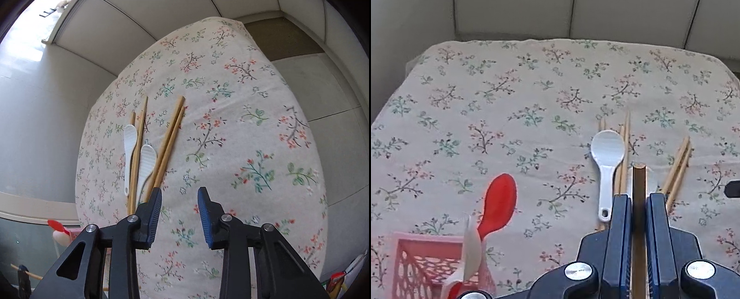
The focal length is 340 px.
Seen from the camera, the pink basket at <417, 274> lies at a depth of 27cm.
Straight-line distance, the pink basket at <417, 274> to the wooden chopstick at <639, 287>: 22cm.
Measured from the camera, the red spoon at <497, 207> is 24cm away.
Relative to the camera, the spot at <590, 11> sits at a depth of 103cm.
